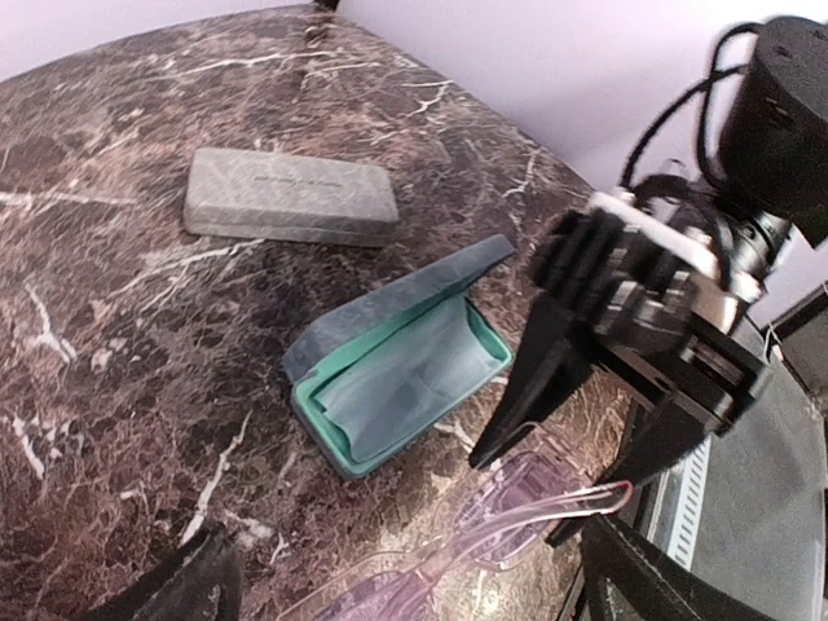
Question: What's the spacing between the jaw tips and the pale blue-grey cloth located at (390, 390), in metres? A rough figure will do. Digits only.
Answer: 0.18

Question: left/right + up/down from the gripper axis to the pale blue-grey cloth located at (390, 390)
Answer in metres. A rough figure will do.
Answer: 0.01 left / 0.07 down

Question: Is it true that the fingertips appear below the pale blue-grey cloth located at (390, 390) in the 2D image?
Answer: yes

